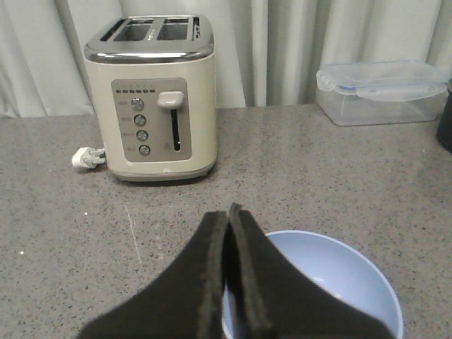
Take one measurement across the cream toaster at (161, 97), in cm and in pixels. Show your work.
True size ≈ 14.3 cm
Opposite edges: (92, 100), (215, 96)
Size in pixels = √((215 - 92)² + (100 - 96)²) = 123 px
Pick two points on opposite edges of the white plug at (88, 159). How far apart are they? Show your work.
True size ≈ 2.9 cm
Opposite edges: (88, 147), (89, 167)
Size in pixels = √((89 - 88)² + (167 - 147)²) = 20 px
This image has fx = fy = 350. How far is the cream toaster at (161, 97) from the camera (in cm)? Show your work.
Distance = focal length × true size / size in pixels = 350 × 14.3 / 123 = 40.7 cm
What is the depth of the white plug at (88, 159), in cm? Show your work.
Distance = focal length × true size / size in pixels = 350 × 2.9 / 20 = 50.8 cm
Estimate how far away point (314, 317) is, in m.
0.060
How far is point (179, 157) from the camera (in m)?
0.440
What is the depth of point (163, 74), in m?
0.381
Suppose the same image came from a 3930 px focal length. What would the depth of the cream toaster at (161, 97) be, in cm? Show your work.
Distance = focal length × true size / size in pixels = 3930 × 14.3 / 123 = 456.9 cm
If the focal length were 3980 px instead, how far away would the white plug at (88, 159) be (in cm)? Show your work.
Distance = focal length × true size / size in pixels = 3980 × 2.9 / 20 = 577.1 cm
